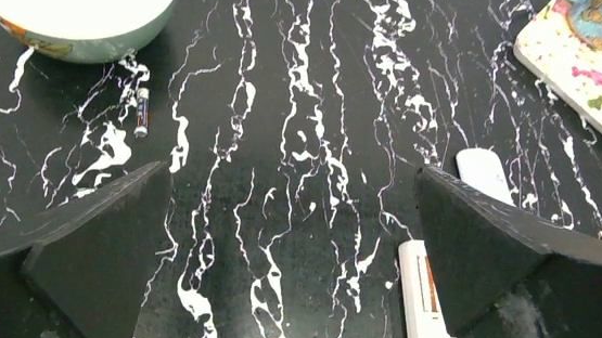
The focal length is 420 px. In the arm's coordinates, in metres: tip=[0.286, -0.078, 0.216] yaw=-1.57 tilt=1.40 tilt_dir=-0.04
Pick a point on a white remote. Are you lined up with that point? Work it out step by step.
White remote: pixel (481, 169)
Spot straight below the gripper: (223, 277)
Offset right in the image ≈ 0.236 m
Offset up in the image ≈ 0.110 m
Image right, in the arm's axes = (cos(yaw), sin(yaw)) = (cos(-1.57), sin(-1.57)) = (0.001, -1.000)
Image up, in the arm's axes = (-sin(yaw), cos(yaw)) = (1.000, 0.001)
Move = offset right * image right + offset up * image up = 0.236 * (0.001, -1.000) + 0.110 * (1.000, 0.001) = (0.110, -0.236) m
Goal = tip + move = (0.286, -0.078) + (0.110, -0.236) = (0.396, -0.314) m
Length of the move = sqrt(0.110^2 + (-0.236)^2) = 0.260 m
Lined up (within 0.02 m)? 0.260 >= 0.02, so no
